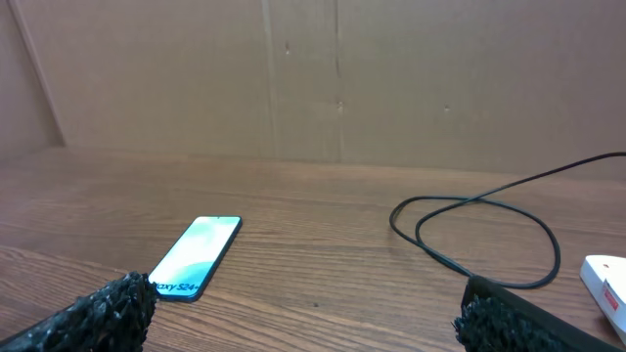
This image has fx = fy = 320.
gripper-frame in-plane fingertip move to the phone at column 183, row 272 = left 15 cm, then down 19 cm
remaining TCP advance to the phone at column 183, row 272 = 22 cm
